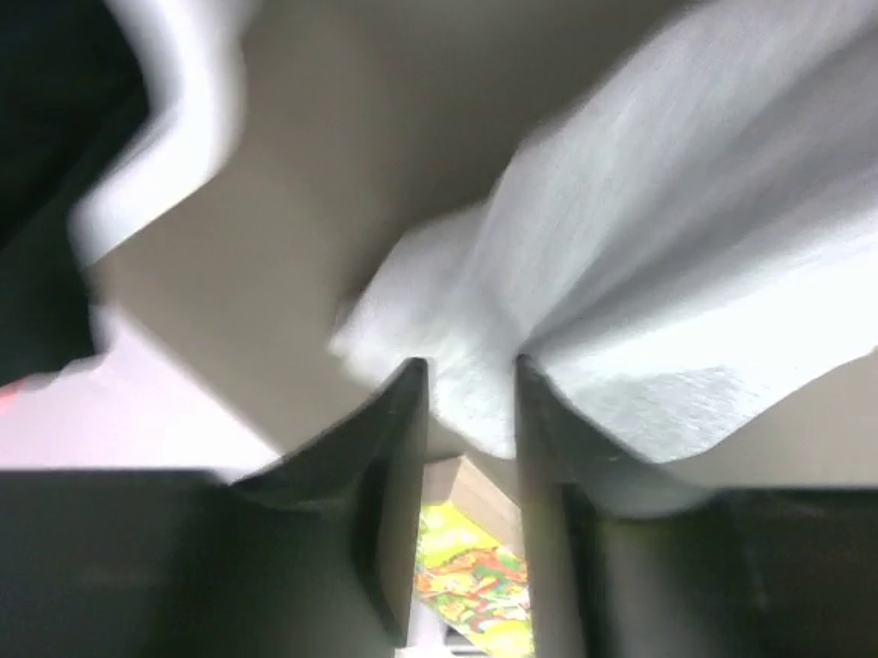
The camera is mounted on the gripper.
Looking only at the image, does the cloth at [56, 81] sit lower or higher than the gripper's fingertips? higher
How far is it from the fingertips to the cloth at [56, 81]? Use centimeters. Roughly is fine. 14
